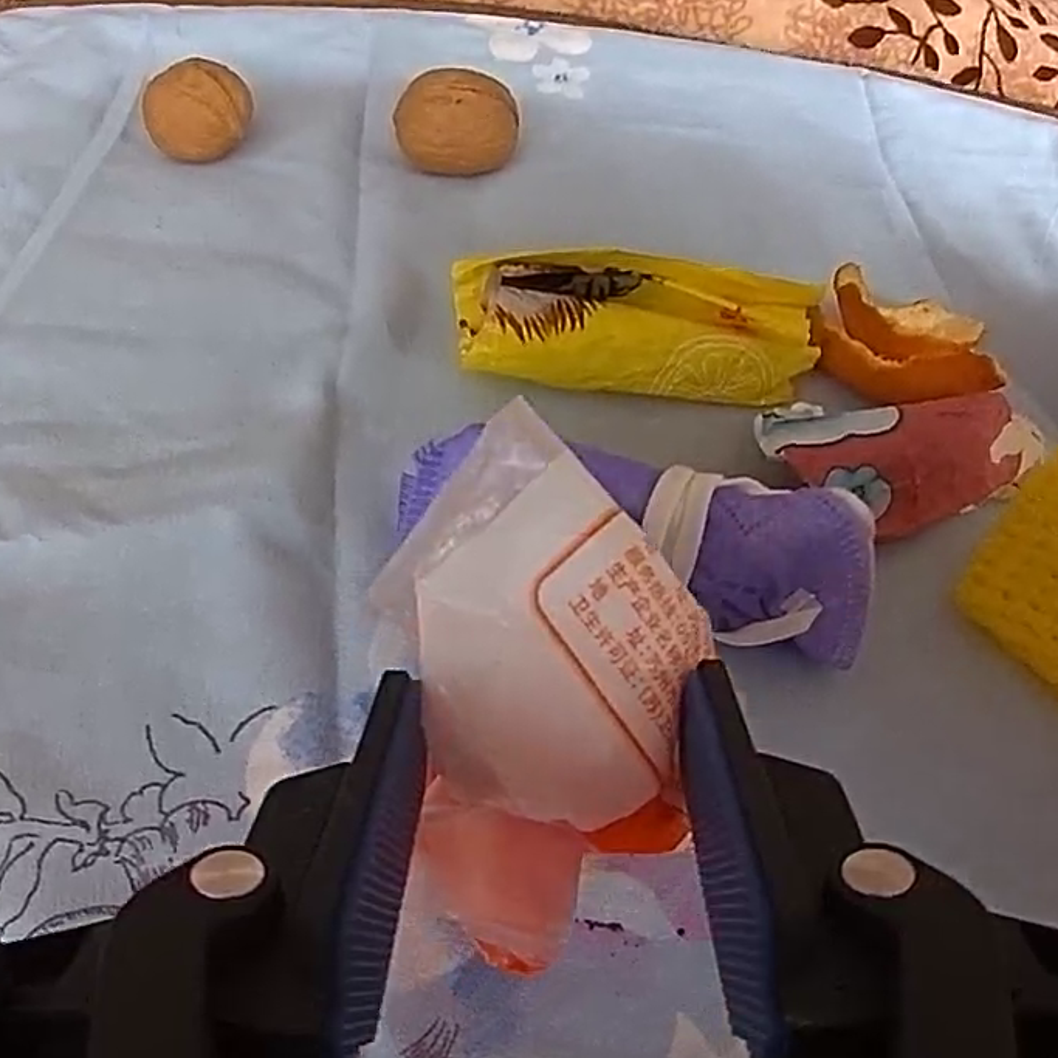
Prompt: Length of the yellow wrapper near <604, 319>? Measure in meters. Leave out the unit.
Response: 0.092

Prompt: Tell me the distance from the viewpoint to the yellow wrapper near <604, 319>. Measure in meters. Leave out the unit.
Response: 0.227

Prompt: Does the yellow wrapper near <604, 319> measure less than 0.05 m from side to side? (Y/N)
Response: Y

